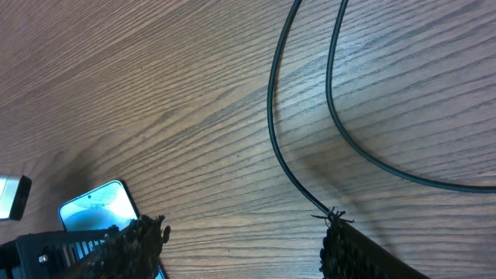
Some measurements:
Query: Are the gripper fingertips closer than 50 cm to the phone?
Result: yep
